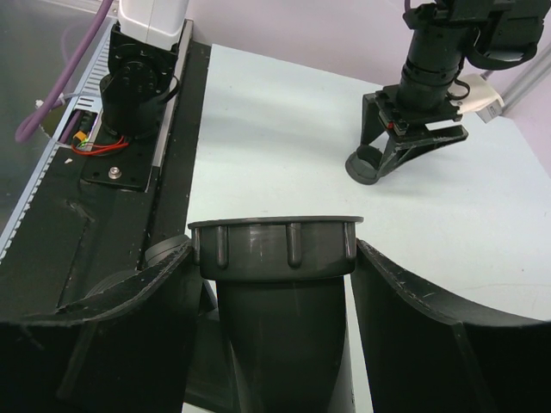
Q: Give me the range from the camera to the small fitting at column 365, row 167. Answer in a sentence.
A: Along the camera's viewing axis, the small fitting at column 365, row 167 is 49.8 centimetres out.
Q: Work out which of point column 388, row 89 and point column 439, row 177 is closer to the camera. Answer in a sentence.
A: Of point column 388, row 89 and point column 439, row 177, the lower depth value goes to point column 388, row 89.
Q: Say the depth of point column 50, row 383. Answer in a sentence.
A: Point column 50, row 383 appears at a camera distance of 5.3 centimetres.
